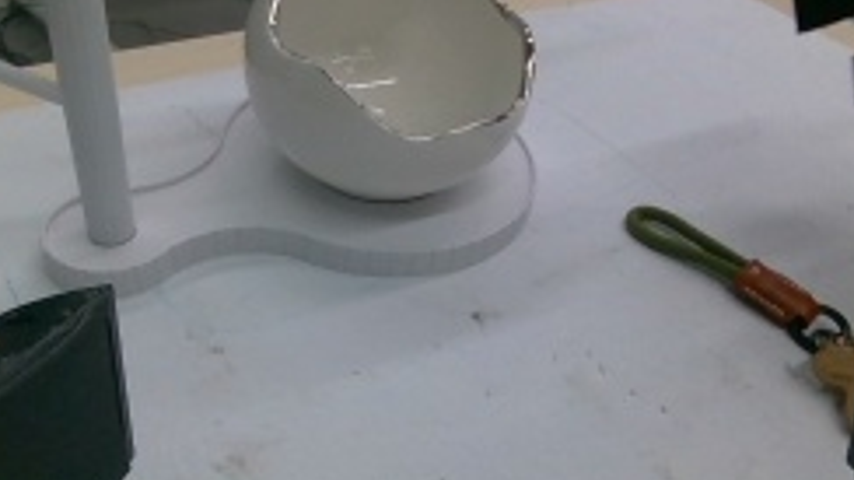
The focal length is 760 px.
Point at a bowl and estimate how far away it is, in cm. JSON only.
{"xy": [390, 54], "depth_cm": 40.3}
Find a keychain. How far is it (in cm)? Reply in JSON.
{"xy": [663, 232], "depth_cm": 40.1}
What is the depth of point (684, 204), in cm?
43.5
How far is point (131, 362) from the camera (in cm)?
30.2
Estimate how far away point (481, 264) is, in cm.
37.3
